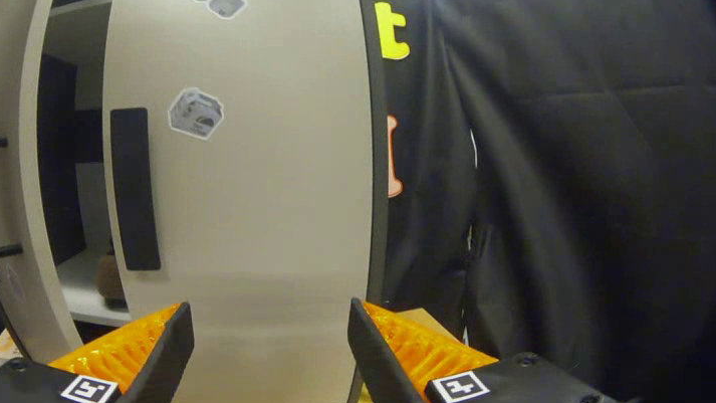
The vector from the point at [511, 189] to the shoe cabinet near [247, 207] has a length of 863 millimeters.
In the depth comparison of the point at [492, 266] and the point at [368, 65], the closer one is the point at [368, 65].
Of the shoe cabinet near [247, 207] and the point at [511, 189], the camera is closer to the shoe cabinet near [247, 207].
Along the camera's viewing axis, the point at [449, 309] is 1064 millimeters out.
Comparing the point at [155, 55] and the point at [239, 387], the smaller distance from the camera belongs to the point at [155, 55].
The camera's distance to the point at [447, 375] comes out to 88 millimeters.
